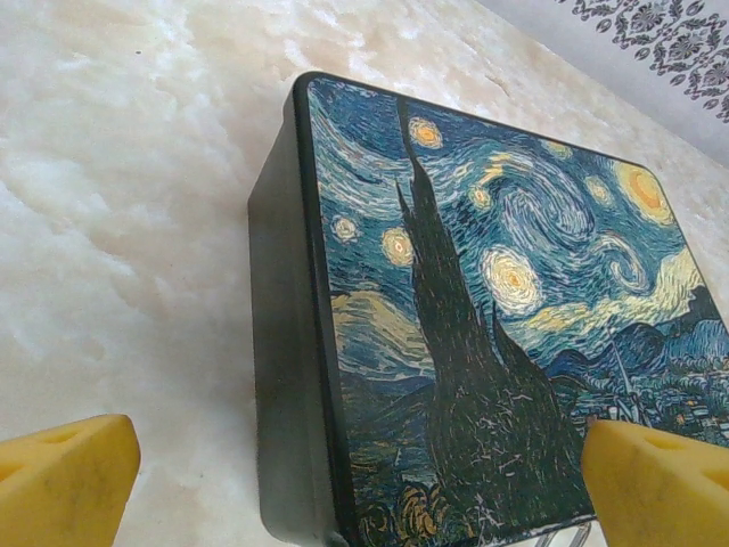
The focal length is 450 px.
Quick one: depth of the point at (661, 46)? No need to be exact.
48 centimeters
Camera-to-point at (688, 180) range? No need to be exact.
51 centimeters
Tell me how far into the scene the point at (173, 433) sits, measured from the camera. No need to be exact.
18 centimeters
